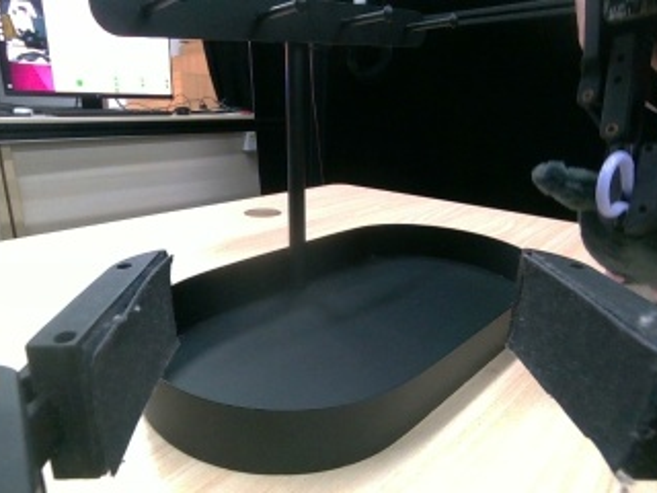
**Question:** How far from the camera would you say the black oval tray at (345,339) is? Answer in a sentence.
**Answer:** In this image, the depth of the black oval tray at (345,339) is roughly 26.9 centimetres.

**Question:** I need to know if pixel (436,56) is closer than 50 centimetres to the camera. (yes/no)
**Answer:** No.

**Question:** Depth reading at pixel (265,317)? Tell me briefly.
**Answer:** The camera's distance to pixel (265,317) comes out to 29.2 centimetres.

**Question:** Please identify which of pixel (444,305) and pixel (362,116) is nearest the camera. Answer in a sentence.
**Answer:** In the comparison between pixel (444,305) and pixel (362,116), the closer to the camera is pixel (444,305).

